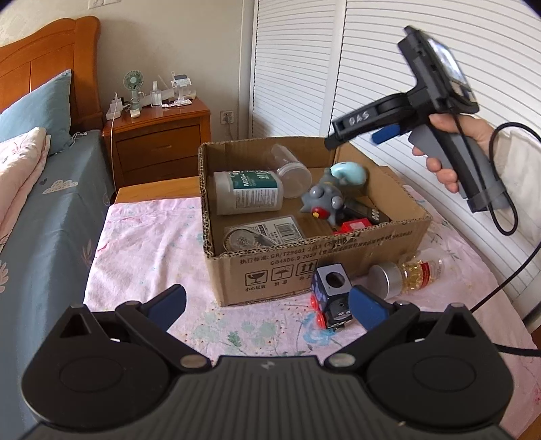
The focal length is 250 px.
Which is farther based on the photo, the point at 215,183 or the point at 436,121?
the point at 215,183

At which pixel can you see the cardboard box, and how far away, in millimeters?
[329, 253], 228 millimeters

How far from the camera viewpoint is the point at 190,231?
0.326m

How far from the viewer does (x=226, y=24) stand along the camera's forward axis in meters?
1.046

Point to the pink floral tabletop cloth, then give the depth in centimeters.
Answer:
(149,244), 30.4 centimeters

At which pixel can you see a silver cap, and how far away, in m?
(386, 281), 0.230 m

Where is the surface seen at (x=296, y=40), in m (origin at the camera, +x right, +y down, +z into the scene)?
(0.121, -0.754, 0.811)

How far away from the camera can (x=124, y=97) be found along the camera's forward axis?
3.345 feet

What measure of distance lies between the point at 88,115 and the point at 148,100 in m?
0.313

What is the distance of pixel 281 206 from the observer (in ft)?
1.060

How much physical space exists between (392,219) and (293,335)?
21.3 centimetres

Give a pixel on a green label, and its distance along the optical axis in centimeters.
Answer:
(255, 180), 31.2 centimeters

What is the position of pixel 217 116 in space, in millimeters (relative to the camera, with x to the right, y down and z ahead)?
(-294, -669, 1405)

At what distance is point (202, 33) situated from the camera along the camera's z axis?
1.031 meters

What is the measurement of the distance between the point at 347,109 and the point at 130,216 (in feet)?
2.176

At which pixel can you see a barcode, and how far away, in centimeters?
(263, 232), 29.1 centimeters

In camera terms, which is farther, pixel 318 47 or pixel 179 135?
pixel 179 135

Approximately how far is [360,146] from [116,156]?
0.949 m

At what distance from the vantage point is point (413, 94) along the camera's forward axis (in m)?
0.177

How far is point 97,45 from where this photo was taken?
2.610 feet

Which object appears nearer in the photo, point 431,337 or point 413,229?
point 431,337

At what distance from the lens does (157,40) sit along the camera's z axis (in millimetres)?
947
